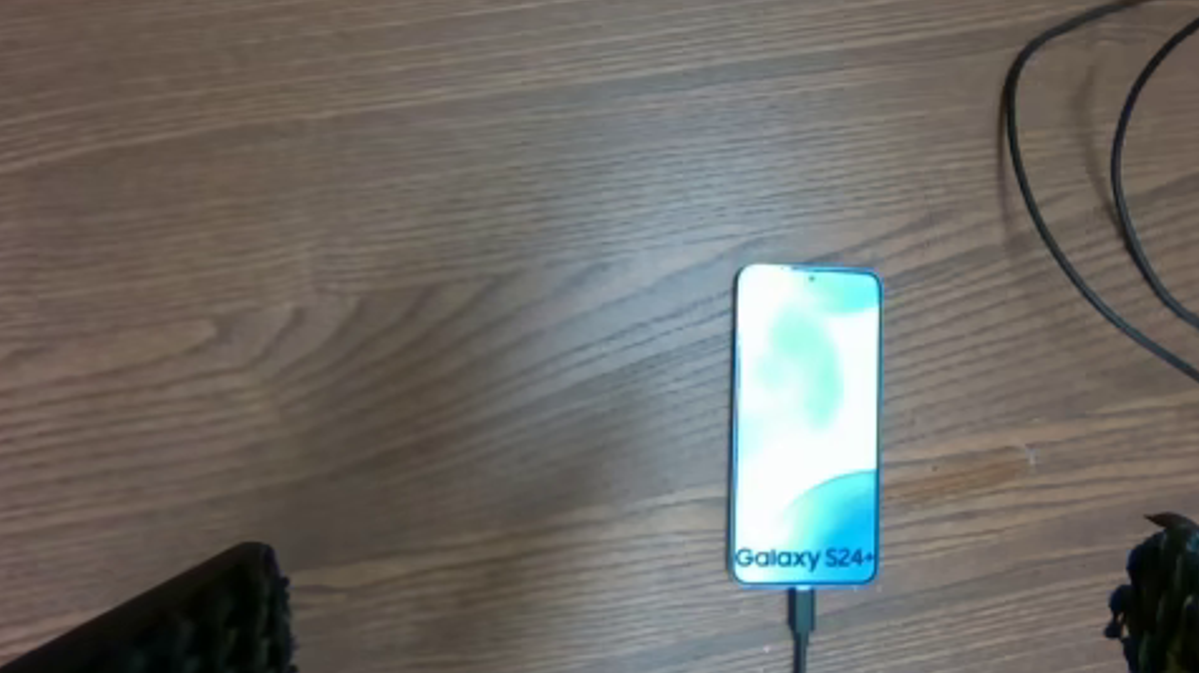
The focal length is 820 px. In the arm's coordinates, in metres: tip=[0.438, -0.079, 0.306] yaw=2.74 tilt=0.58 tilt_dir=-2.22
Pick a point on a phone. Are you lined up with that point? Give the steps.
Phone: at (809, 371)
Spot straight below the gripper: (579, 431)
Error right in the picture ≈ 0.114 m
Error up in the picture ≈ 0.031 m
Picture right, in the arm's axes = (cos(yaw), sin(yaw)) = (cos(2.74), sin(2.74)) = (-0.920, 0.391)
Picture up, in the arm's axes = (-sin(yaw), cos(yaw)) = (-0.391, -0.920)
Move = error right × picture right + error up × picture up = 0.114 × (-0.920, 0.391) + 0.031 × (-0.391, -0.920) = (-0.117, 0.016) m
Target = tip + move = (0.438, -0.079) + (-0.117, 0.016) = (0.321, -0.063) m
Distance to move = √((-0.117)² + 0.016²) = 0.118 m
Lined up (within 0.02 m)? 0.118 ≥ 0.02, so no
